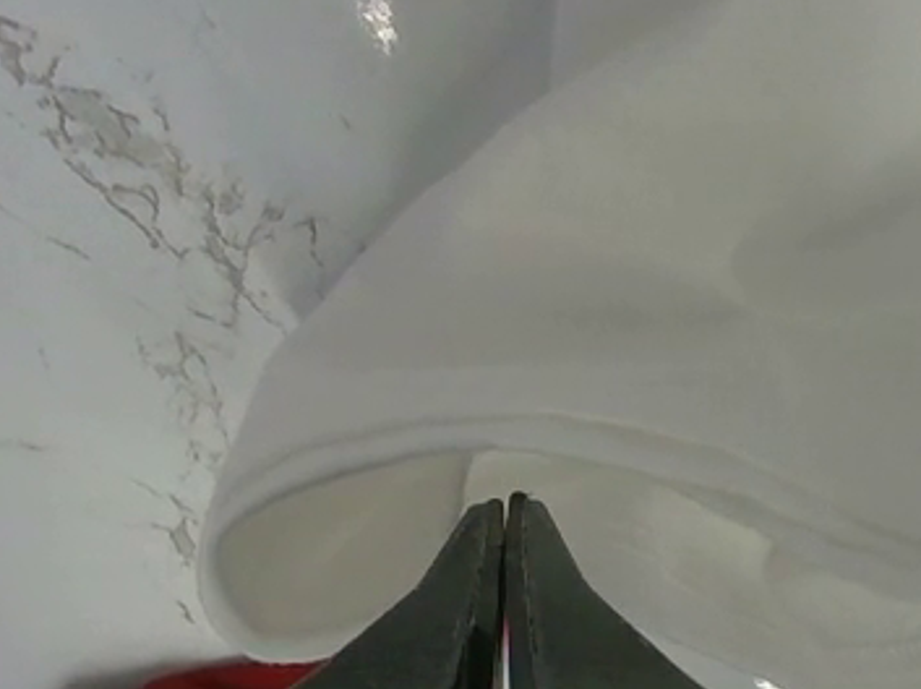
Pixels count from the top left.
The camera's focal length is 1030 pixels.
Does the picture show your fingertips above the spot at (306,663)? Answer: Yes.
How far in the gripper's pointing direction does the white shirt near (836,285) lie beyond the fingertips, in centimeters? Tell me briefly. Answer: 5.6 cm or so.
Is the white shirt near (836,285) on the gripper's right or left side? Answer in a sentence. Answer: For the white shirt near (836,285), it's right.
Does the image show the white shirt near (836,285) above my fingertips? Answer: Yes.
